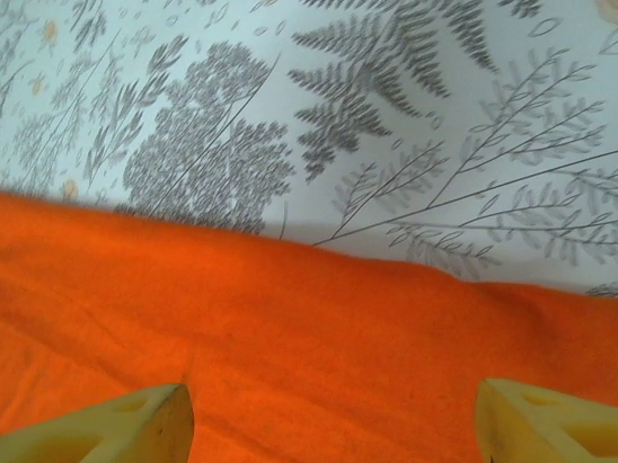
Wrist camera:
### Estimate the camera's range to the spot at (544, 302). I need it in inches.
5.2

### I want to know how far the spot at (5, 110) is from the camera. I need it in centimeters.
34.5

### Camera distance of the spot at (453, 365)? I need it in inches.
5.7

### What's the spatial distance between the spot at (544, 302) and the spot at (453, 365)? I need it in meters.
0.036

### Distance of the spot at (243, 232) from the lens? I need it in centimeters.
20.3

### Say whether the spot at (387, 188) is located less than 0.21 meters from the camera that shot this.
yep

